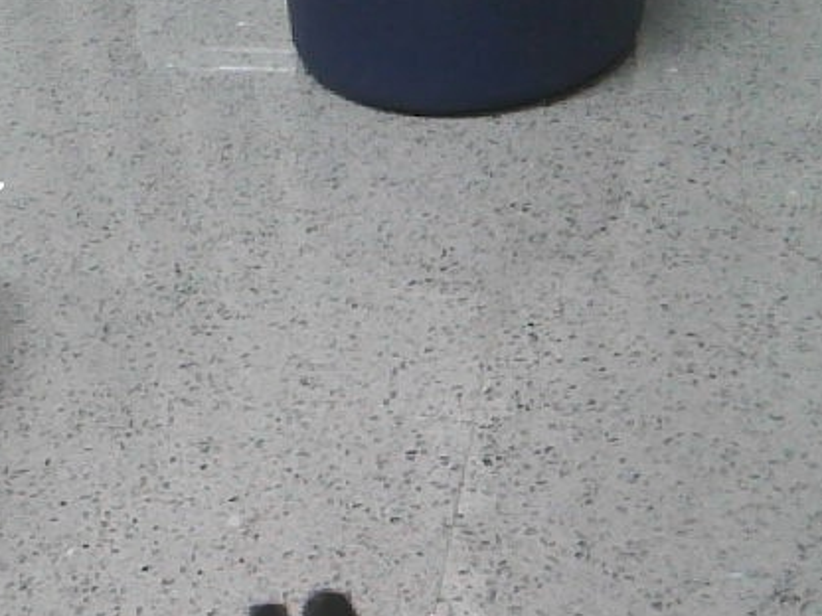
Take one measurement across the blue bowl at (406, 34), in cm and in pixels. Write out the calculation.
Physical size ≈ 14.6 cm
Edge pixels: (293, 35), (635, 35)
Size in the image = 635 - 293 = 342 px
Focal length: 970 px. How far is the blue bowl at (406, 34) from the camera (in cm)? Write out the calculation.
Distance from the camera = focal length · physical size / size in the image = 970 · 14.6 / 342 = 41.4 cm
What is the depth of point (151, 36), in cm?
49.2
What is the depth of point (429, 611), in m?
0.253
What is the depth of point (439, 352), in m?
0.317
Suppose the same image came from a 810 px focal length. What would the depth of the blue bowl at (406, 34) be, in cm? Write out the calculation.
Distance from the camera = focal length · physical size / size in the image = 810 · 14.6 / 342 = 34.6 cm
